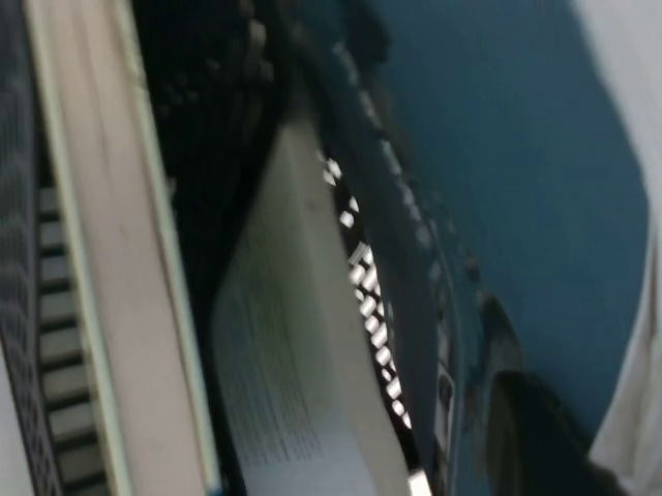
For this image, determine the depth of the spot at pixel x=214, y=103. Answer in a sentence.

The distance between the lens and the spot at pixel x=214, y=103 is 25.6 centimeters.

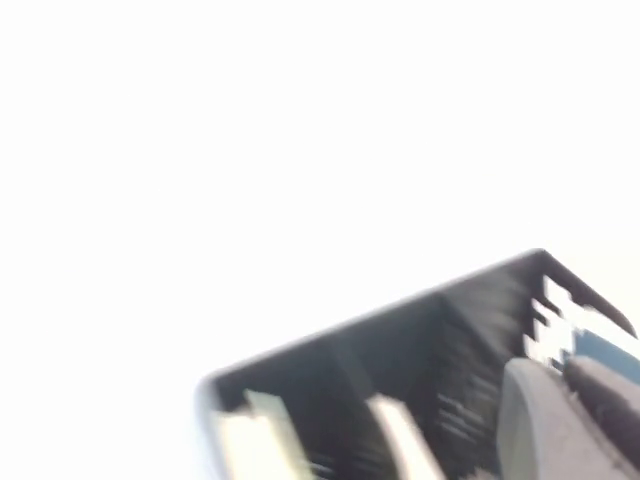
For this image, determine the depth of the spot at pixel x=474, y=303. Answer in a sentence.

The distance between the lens and the spot at pixel x=474, y=303 is 42.8 centimeters.

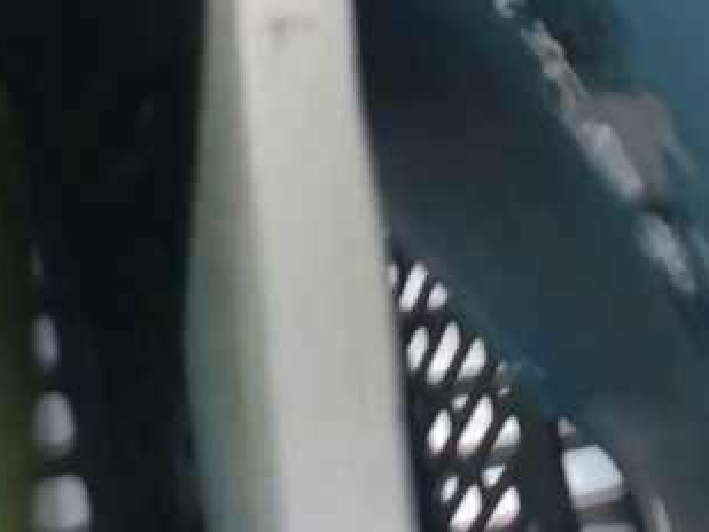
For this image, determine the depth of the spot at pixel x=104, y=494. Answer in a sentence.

The distance between the lens and the spot at pixel x=104, y=494 is 34.5 centimeters.

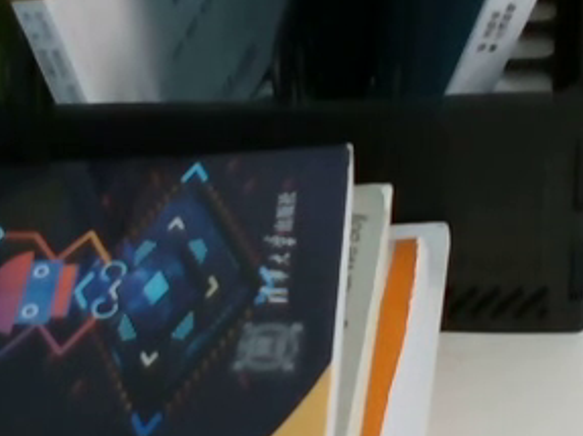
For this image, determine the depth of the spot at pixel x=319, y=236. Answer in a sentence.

The distance between the lens and the spot at pixel x=319, y=236 is 28.9 centimeters.

